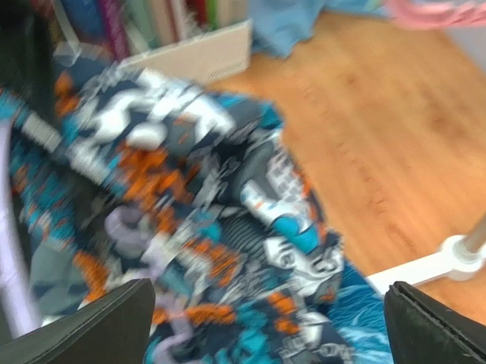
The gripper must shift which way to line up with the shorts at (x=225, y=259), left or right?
left
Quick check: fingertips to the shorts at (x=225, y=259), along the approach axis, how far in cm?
16.1 cm
